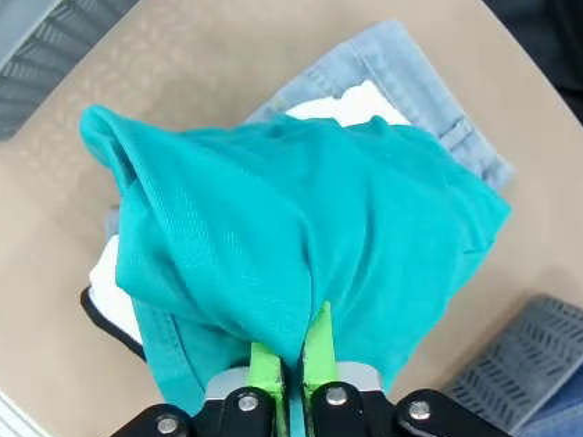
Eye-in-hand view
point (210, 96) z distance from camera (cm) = 41.3
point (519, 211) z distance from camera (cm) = 44.6
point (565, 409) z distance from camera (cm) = 33.5
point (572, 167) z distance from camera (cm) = 44.4
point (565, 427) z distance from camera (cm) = 33.1
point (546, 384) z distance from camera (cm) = 34.6
